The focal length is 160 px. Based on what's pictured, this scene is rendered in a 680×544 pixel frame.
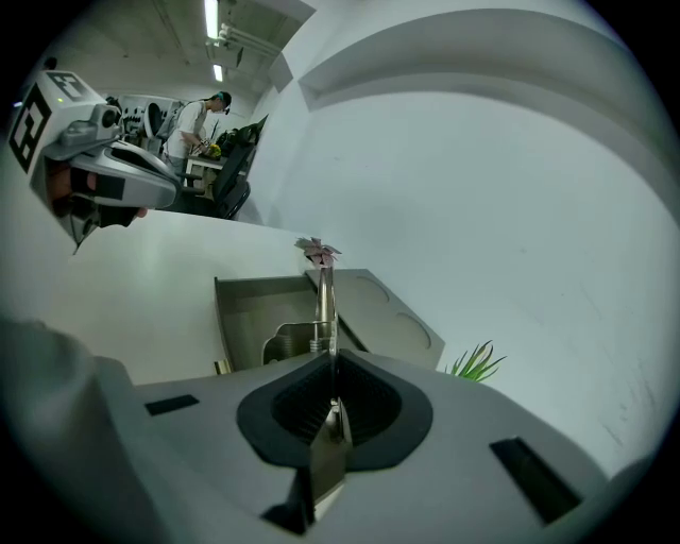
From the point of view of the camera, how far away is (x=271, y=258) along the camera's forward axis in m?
0.33

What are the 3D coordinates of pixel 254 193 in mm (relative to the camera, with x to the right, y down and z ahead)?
(-571, -508, 941)

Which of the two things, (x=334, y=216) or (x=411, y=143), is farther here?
(x=334, y=216)

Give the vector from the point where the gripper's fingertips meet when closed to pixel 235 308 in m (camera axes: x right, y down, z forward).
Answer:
(-0.133, -0.001, 0.083)

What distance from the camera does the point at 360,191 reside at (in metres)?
0.45

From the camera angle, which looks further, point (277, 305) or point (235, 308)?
point (277, 305)

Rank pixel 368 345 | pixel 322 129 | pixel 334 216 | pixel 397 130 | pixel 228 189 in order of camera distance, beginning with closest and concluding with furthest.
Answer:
1. pixel 368 345
2. pixel 397 130
3. pixel 334 216
4. pixel 322 129
5. pixel 228 189

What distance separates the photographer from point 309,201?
65.4 cm

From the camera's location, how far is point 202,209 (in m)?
0.87

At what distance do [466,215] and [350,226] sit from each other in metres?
0.31

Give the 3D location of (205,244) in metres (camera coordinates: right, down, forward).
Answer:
(-0.266, -0.049, 0.261)

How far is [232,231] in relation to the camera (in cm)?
34.5

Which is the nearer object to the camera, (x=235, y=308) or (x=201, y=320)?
(x=201, y=320)

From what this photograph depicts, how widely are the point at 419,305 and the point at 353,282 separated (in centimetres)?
15.1

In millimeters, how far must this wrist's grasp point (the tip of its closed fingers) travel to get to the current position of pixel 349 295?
158

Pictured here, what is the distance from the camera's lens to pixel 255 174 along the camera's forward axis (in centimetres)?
87.5

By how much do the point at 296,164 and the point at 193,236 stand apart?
0.74 m

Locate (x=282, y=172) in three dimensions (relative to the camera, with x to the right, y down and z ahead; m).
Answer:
(-0.380, -0.640, 0.927)

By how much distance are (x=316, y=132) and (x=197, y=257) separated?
2.691 feet

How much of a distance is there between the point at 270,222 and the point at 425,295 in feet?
3.44

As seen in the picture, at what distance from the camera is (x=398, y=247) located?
1.165 feet

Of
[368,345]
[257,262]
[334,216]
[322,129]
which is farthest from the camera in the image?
[322,129]

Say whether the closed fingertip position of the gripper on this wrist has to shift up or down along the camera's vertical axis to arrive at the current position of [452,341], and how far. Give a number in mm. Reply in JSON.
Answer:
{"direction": "down", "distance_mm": 87}

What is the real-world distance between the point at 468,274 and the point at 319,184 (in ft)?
1.97

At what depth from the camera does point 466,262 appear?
24.8 cm

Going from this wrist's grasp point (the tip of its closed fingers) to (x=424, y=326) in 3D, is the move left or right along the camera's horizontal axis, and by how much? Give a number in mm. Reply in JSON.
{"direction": "right", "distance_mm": 175}

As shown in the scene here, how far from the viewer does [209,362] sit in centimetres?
12.3
